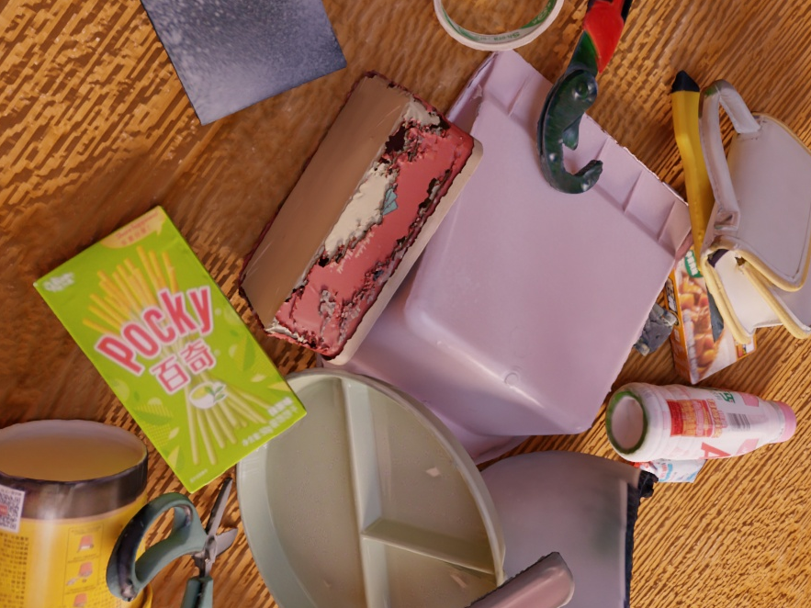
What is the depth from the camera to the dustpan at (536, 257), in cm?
62.1
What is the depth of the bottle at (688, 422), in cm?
76.8
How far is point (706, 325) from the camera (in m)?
0.72
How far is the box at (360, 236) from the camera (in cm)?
52.2
